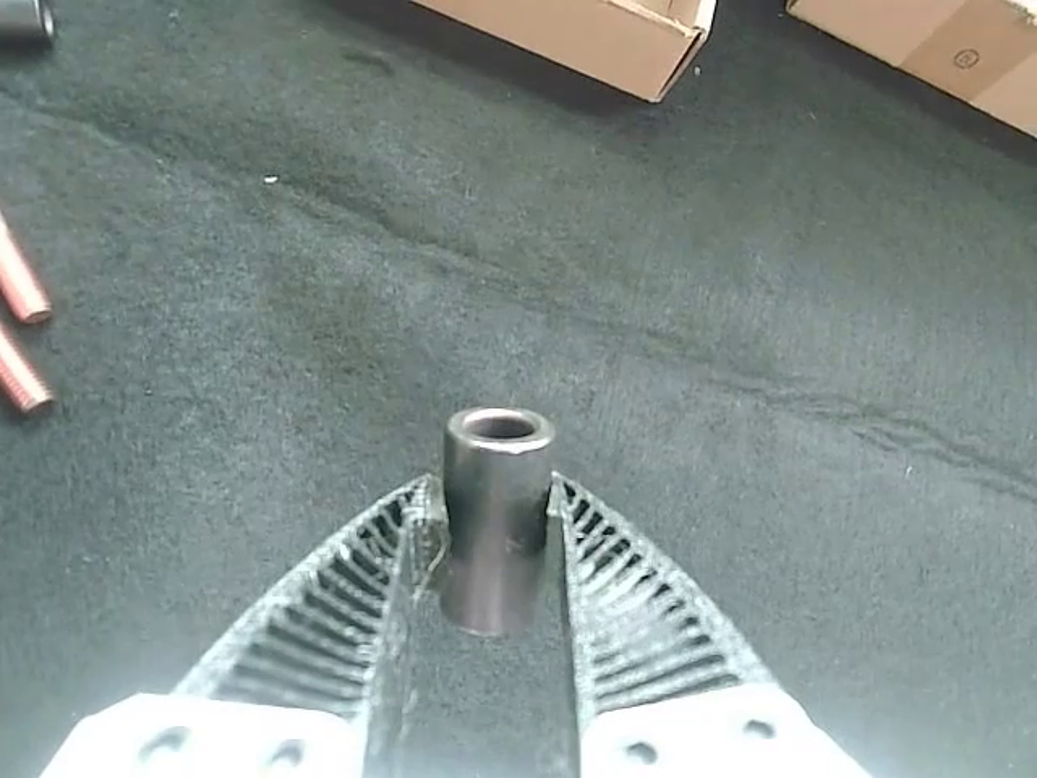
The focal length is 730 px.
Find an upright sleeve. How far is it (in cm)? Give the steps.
Location: (498, 542)
Endpoints: (486, 634), (501, 409)
Size in the image = sqrt((501 - 486)^2 + (634 - 409)^2) = 225 px
Actual size: about 3.9 cm
Depth = focal length * actual size / size in the image = 730 * 3.9 / 225 = 12.7 cm
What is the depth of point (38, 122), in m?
0.239
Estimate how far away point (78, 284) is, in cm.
22.6
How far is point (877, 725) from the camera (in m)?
0.238
